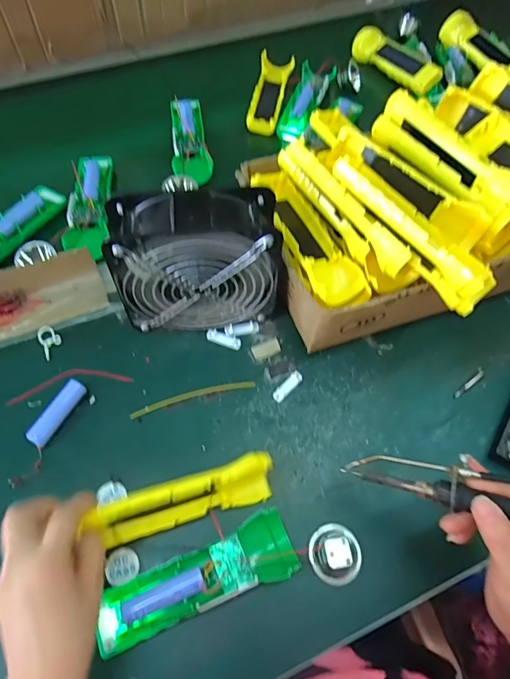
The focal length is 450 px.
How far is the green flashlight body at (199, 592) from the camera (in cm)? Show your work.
Opposite edges: (97, 628), (290, 541)
Real size ~ 16.9 cm
Size in pixels = sqrt((290 - 97)**2 + (628 - 541)**2) = 212 px
Depth = focal length * real size / size in pixels = 450 * 16.9 / 212 = 35.9 cm
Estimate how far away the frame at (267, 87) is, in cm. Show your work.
Opposite edges: (291, 55), (272, 135)
Real size ~ 12.5 cm
Size in pixels = sqrt((291 - 272)**2 + (135 - 55)**2) = 82 px
Depth = focal length * real size / size in pixels = 450 * 12.5 / 82 = 68.6 cm
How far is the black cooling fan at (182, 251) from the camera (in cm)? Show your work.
Opposite edges: (103, 254), (281, 254)
Real size ~ 17.3 cm
Size in pixels = 281 - 103 = 178 px
Depth = focal length * real size / size in pixels = 450 * 17.3 / 178 = 43.7 cm
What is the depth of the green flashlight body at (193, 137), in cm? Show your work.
Opposite edges: (197, 99), (198, 186)
Real size ~ 11.9 cm
Size in pixels = sqrt((198 - 197)**2 + (186 - 99)**2) = 87 px
Depth = focal length * real size / size in pixels = 450 * 11.9 / 87 = 61.6 cm
